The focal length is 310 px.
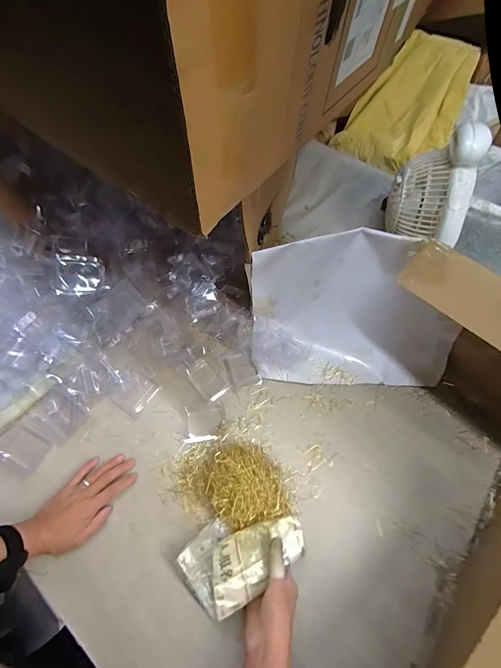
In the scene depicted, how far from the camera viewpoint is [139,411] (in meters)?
0.579

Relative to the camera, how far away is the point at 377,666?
0.435 meters

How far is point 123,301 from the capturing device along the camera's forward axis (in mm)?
594

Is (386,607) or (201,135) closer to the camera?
(201,135)

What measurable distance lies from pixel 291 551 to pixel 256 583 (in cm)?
6.1

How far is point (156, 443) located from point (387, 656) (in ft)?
1.509

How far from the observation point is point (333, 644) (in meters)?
0.448

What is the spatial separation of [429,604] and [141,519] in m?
0.457

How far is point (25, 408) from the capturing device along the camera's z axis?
0.577 meters

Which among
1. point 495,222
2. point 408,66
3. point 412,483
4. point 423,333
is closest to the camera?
point 412,483

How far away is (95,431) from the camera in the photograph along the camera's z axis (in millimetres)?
561

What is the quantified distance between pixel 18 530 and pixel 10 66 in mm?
833

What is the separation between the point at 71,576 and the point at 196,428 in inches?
10.83

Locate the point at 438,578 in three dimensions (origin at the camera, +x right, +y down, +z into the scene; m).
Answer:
(0.292, 0.378, 0.480)

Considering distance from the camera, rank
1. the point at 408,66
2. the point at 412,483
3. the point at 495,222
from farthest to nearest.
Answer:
the point at 408,66
the point at 495,222
the point at 412,483

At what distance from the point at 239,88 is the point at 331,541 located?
603 millimetres

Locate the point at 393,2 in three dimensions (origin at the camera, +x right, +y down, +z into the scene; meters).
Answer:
(0.176, -0.410, 0.383)

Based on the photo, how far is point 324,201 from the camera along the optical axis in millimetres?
865

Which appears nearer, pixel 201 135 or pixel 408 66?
pixel 201 135

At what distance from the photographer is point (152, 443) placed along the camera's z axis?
553mm

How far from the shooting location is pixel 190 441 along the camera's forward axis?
54.9cm

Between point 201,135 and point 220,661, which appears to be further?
point 220,661

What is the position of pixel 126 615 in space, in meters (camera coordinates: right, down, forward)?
(-0.183, 0.415, 0.457)
